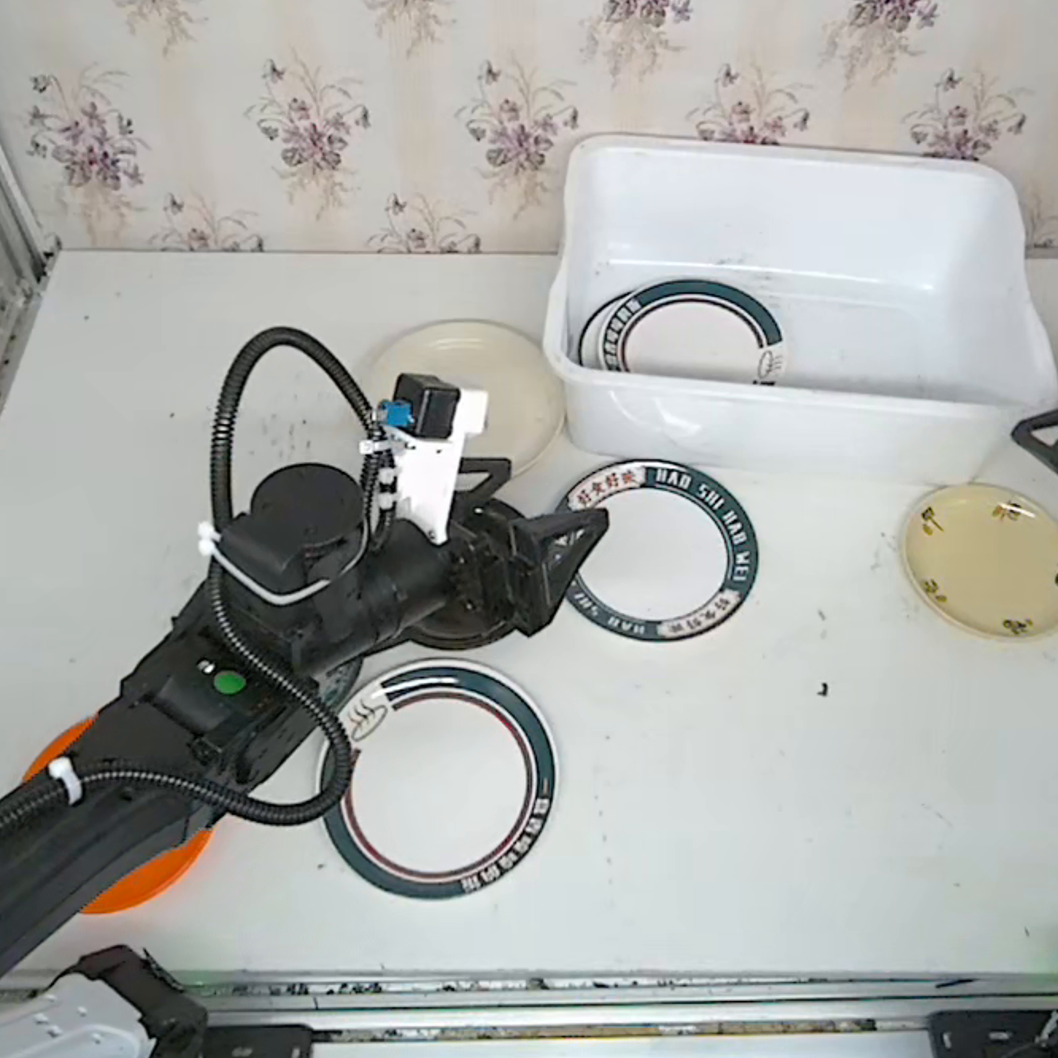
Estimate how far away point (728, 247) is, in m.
1.202
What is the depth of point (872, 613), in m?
0.977
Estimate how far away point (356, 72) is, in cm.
113.4
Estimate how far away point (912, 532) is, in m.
1.013
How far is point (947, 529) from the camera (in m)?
1.021
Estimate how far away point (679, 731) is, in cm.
90.7
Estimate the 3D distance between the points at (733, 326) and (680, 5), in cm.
31.4
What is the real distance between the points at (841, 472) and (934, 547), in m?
0.103
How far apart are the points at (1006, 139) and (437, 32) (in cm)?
59.3
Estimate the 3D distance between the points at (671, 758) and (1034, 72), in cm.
75.3
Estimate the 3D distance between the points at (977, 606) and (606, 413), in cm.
35.8
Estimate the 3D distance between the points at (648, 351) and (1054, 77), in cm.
48.3
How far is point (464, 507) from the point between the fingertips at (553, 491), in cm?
6.4
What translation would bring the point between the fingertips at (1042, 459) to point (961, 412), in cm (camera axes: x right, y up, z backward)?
-1.7, 3.0, -11.8
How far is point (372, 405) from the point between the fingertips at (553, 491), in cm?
15.5
